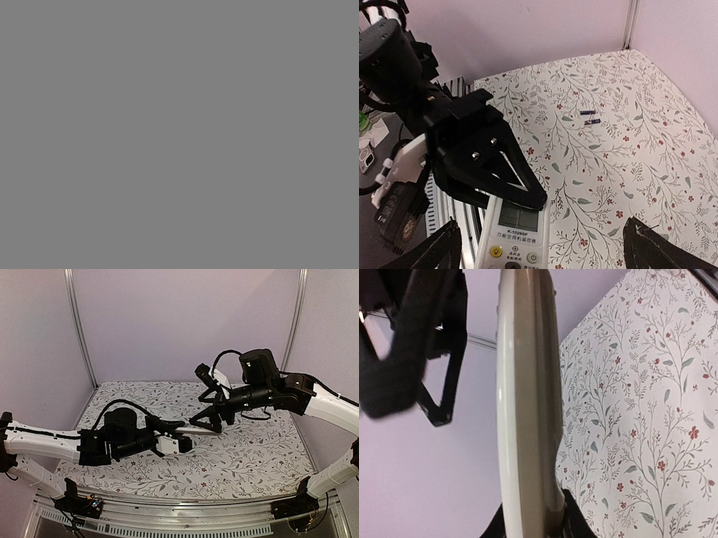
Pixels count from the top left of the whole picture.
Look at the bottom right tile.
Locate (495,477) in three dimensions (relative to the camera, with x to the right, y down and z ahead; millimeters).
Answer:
(-149, 274, 642)

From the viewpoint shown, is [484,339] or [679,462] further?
[484,339]

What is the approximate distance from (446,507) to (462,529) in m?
0.090

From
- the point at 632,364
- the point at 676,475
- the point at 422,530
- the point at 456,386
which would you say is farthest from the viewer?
the point at 422,530

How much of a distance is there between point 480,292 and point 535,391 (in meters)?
0.717

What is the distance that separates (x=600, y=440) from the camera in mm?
403

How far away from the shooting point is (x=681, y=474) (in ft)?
0.690

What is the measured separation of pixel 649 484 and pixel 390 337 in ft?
3.329

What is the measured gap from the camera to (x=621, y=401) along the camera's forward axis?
0.374 metres

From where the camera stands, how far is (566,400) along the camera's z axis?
59.5cm

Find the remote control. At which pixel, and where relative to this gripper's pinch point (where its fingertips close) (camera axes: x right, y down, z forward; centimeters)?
[527, 409], offset (-0.3, -4.9, -3.7)

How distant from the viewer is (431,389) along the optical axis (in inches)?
25.96

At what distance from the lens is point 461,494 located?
1.860 ft

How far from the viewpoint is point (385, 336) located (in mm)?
638

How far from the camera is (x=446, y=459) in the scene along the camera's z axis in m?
0.594

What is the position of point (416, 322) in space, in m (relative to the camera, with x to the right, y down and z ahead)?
(-0.033, -0.022, 0.042)

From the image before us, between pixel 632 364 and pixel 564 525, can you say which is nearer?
pixel 564 525

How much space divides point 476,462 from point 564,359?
0.489 metres
